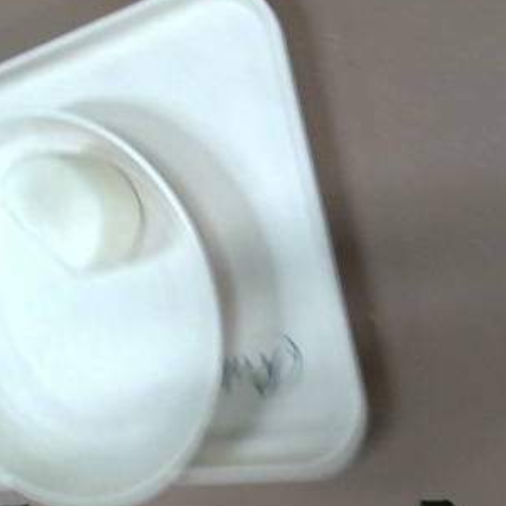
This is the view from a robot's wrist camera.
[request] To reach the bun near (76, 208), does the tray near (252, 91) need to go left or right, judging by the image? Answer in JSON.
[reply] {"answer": "left"}
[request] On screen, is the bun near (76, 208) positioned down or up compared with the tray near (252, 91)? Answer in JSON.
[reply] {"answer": "down"}
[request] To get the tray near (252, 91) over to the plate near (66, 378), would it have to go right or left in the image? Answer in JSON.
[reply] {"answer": "left"}
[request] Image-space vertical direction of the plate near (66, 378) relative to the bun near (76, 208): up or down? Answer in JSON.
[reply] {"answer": "down"}
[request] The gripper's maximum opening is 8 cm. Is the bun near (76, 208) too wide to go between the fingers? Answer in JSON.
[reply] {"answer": false}
